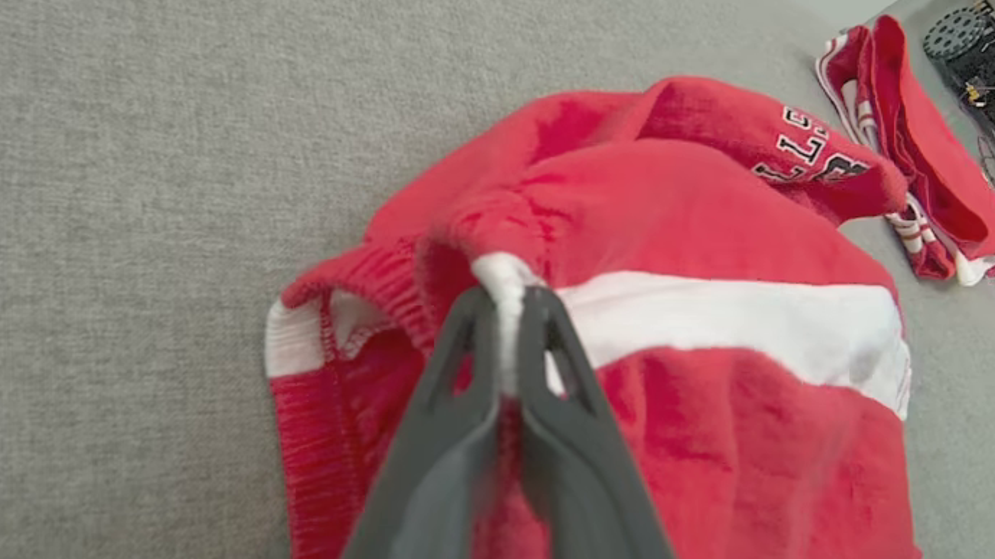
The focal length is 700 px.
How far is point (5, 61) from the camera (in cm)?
15.5
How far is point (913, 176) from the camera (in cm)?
44.0
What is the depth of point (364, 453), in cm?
15.7
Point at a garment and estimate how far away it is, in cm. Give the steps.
Position in the image: (958, 209)
Endpoints: (843, 33), (983, 277)
Size in the image = √((983 − 843)² + (277 − 33)²) = 281 px
Physical size ≈ 18.9 cm
Distance = focal length × physical size ÷ size in the image = 700 × 18.9 ÷ 281 = 47.1 cm
